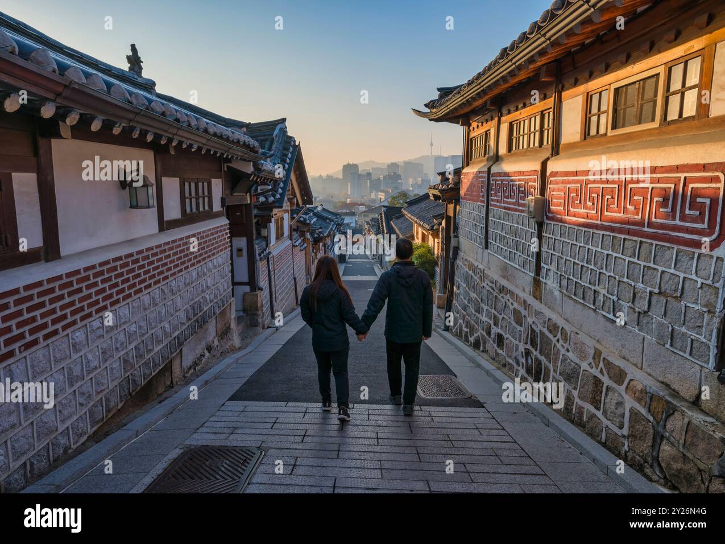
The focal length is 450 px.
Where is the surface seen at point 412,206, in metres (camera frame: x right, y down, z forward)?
(3.36, -4.41, 30.31)

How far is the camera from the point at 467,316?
460 inches

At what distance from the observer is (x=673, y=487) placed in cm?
370

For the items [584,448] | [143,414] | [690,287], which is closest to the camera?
[690,287]

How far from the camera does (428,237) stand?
22.1 m

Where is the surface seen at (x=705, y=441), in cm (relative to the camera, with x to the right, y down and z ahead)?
(256, 126, 335)

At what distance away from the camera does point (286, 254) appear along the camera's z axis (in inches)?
727

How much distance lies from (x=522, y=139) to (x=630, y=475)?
6.00 meters

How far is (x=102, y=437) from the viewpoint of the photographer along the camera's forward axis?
15.4 ft

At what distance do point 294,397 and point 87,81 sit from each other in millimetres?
4210

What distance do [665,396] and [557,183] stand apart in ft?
11.0

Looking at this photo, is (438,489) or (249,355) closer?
(438,489)

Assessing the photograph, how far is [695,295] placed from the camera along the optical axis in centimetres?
360

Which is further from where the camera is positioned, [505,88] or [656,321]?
[505,88]

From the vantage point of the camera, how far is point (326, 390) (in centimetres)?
530

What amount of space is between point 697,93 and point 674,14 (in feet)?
2.54

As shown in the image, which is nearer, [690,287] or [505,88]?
[690,287]

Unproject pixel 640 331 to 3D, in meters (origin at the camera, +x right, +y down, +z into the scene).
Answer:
(2.67, 0.57, 4.32)

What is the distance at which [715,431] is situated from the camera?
327 cm

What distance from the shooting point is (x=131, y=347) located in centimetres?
543

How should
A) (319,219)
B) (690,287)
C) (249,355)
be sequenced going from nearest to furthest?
(690,287), (249,355), (319,219)

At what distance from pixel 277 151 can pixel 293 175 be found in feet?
9.77

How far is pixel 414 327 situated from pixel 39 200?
386cm
